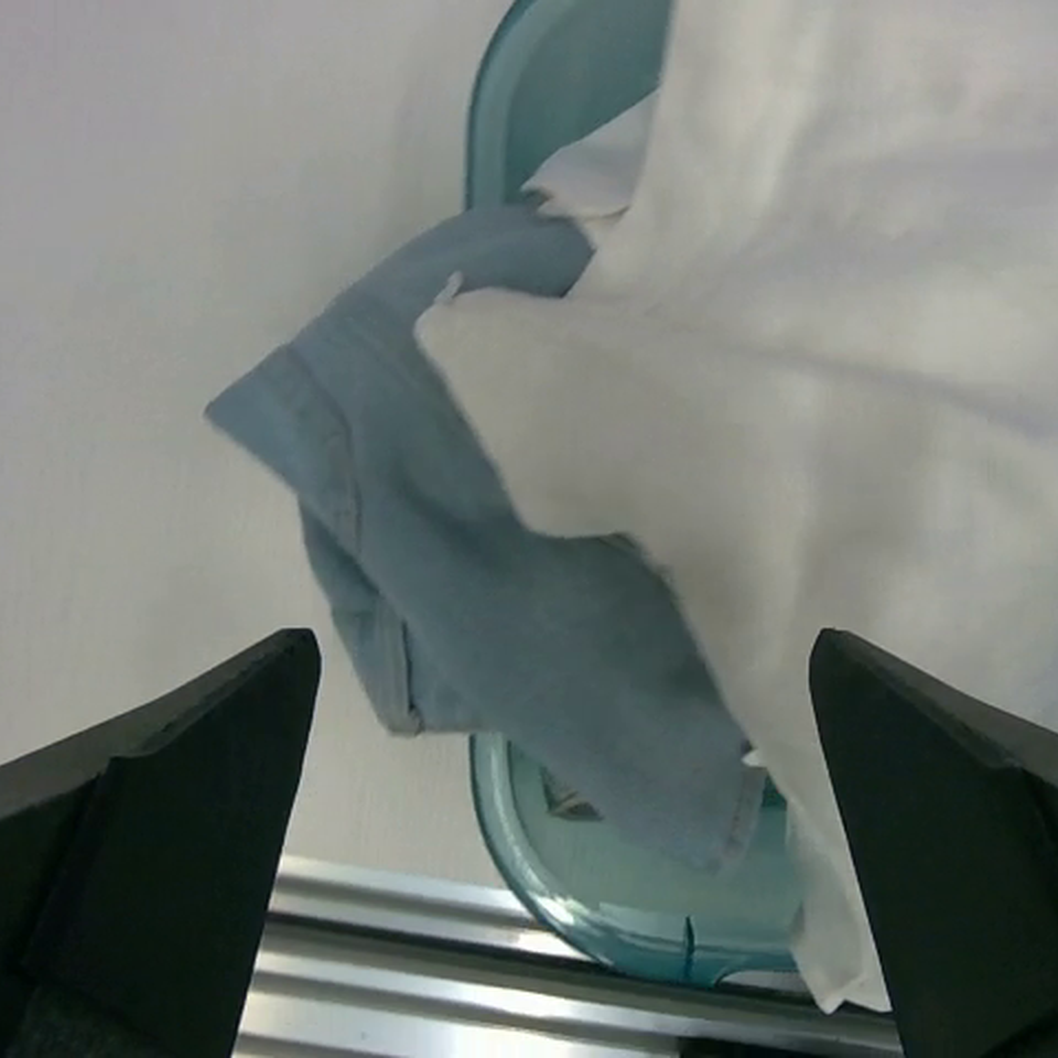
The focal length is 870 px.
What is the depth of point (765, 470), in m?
0.196
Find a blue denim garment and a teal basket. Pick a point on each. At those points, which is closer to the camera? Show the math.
Blue denim garment: at (499, 596), depth ≈ 26.8 cm
Teal basket: at (609, 871), depth ≈ 29.6 cm
Comparison: 26.8 < 29.6
Closer: blue denim garment
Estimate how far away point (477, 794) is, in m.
0.294
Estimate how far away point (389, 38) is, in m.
0.365
